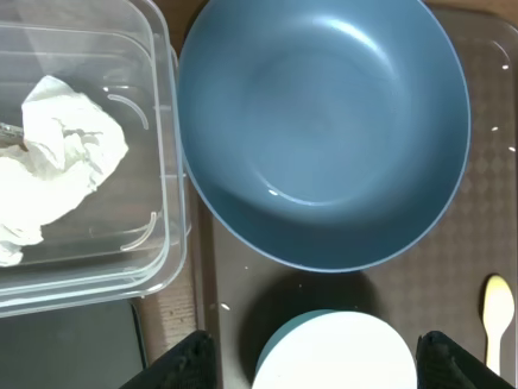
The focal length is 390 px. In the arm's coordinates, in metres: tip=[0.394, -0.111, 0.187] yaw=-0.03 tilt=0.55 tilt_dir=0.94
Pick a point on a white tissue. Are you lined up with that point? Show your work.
White tissue: at (7, 189)
Spot straight below the gripper: (227, 258)
Gap right in the picture: about -0.111 m
Gap up in the picture: about 0.043 m
Picture right, in the arm's axes = (cos(yaw), sin(yaw)) = (cos(-0.03), sin(-0.03)) = (1.000, -0.030)
Picture up, in the arm's axes = (-sin(yaw), cos(yaw)) = (0.030, 1.000)
Move = gap right * picture right + gap up * picture up = -0.111 * (1.000, -0.030) + 0.043 * (0.030, 1.000) = (-0.110, 0.046) m
New position = tip + move = (0.394, -0.111) + (-0.110, 0.046) = (0.284, -0.065) m
Length of the move = sqrt((-0.110)^2 + 0.046^2) = 0.119 m
Lined up (within 0.02 m)? 0.119 >= 0.02, so no
